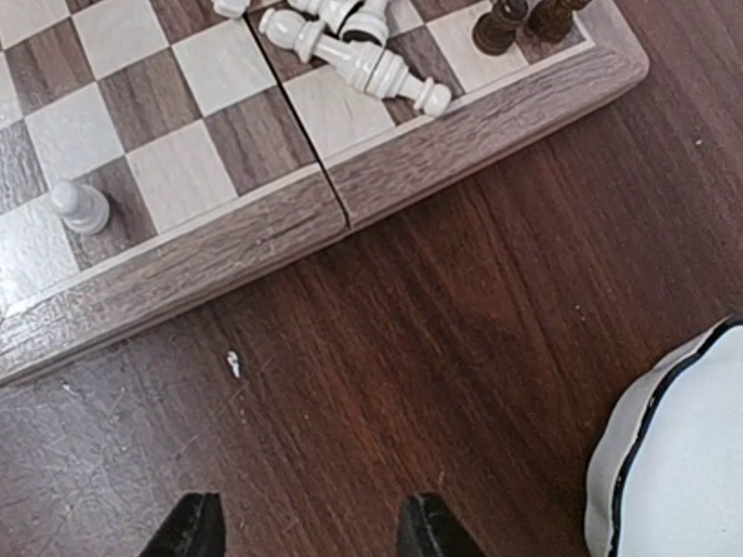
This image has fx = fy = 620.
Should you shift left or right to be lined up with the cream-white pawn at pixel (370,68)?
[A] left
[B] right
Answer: B
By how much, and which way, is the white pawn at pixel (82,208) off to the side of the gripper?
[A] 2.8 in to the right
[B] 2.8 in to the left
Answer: B
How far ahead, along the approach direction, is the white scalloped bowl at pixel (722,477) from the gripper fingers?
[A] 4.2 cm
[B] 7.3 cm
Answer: B
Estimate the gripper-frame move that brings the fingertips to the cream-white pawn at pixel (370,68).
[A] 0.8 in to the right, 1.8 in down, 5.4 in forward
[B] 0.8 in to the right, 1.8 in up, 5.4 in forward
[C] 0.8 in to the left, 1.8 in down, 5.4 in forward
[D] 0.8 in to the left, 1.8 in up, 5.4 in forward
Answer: B
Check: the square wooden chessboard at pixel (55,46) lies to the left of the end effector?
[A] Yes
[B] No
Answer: A
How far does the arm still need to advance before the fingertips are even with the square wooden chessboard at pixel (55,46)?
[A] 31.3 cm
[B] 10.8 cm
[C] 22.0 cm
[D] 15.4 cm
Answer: D
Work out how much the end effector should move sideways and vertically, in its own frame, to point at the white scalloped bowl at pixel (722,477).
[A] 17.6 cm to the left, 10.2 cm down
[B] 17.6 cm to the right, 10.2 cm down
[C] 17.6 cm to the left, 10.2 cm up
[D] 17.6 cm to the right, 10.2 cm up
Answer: B
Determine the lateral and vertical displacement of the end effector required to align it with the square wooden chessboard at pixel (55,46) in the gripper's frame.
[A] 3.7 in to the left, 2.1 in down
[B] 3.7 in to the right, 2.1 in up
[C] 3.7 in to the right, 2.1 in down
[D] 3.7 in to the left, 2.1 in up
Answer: D
